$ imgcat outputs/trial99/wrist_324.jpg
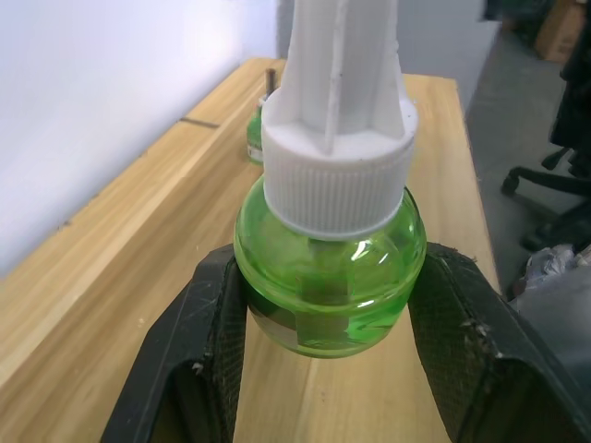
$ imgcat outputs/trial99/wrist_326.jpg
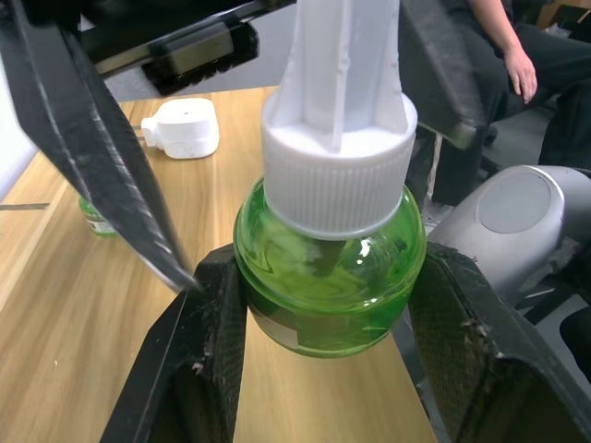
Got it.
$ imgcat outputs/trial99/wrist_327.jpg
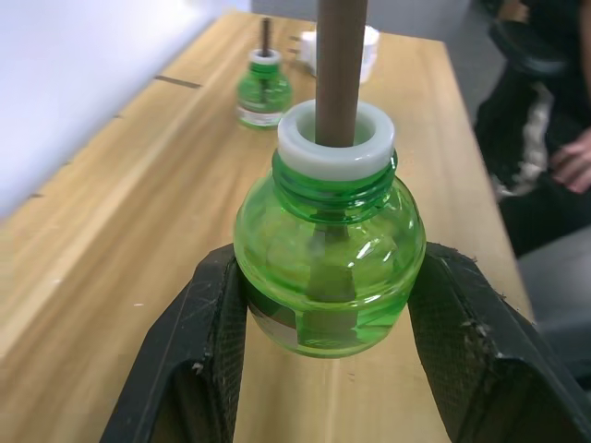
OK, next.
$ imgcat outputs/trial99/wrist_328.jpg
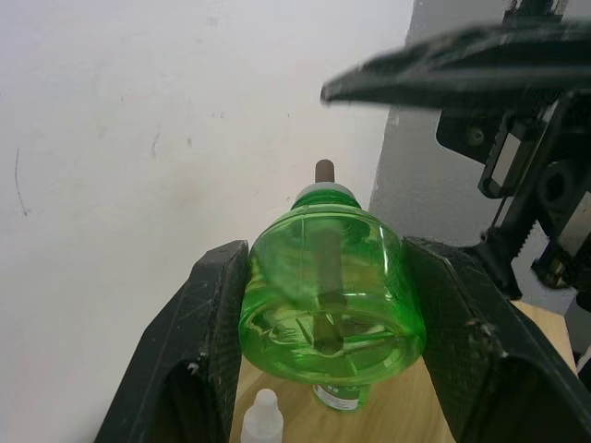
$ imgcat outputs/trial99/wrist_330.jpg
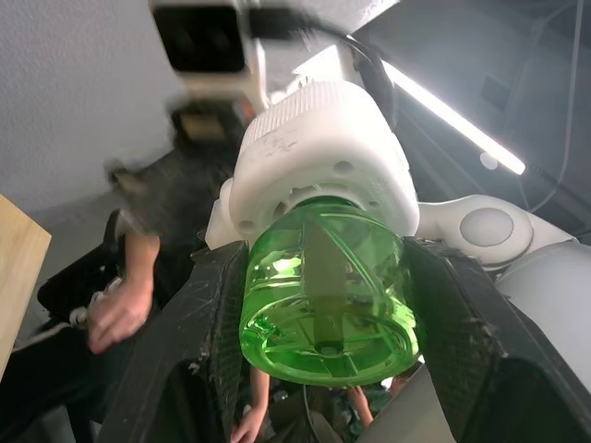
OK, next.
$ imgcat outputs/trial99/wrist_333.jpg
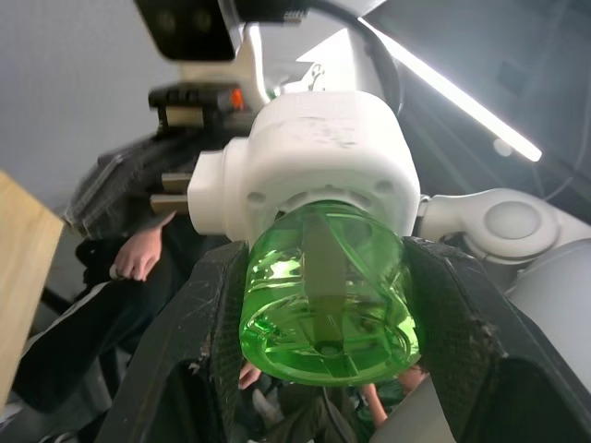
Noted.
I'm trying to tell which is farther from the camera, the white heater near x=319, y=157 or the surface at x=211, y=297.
white heater near x=319, y=157
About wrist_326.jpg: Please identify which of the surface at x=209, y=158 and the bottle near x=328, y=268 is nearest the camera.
bottle near x=328, y=268
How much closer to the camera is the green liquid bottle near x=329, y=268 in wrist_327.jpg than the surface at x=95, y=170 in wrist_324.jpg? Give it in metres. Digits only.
0.231
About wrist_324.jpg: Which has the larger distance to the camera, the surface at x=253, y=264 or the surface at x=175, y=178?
surface at x=175, y=178
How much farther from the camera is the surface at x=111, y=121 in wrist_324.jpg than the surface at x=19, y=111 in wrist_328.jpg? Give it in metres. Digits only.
0.146
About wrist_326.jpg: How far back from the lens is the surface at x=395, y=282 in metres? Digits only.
0.072
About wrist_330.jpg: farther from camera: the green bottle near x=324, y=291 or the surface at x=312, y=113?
surface at x=312, y=113
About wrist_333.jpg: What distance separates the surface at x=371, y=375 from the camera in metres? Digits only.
0.090
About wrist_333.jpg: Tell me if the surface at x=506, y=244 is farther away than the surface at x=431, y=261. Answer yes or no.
Yes
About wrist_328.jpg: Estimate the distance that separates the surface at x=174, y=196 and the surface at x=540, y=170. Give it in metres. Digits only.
0.218
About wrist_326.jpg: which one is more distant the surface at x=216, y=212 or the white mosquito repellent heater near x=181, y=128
white mosquito repellent heater near x=181, y=128
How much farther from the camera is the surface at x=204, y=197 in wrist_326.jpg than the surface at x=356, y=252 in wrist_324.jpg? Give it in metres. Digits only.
0.247
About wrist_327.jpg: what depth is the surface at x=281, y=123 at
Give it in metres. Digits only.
0.068
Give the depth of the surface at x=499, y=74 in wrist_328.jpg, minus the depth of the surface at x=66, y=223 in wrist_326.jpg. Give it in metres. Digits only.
-0.220
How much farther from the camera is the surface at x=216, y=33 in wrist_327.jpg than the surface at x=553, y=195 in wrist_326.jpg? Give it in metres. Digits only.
0.174
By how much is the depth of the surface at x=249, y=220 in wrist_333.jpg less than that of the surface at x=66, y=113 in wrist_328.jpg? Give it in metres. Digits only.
0.079
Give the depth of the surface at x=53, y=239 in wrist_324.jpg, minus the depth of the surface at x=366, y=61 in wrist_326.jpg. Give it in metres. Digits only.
0.201
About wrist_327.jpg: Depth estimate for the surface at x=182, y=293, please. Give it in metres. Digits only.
0.071
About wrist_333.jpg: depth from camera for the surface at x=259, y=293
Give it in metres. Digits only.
0.084
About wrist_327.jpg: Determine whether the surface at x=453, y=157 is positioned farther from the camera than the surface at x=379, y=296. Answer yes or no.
Yes
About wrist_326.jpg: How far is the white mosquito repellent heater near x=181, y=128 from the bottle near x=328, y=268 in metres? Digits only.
0.329
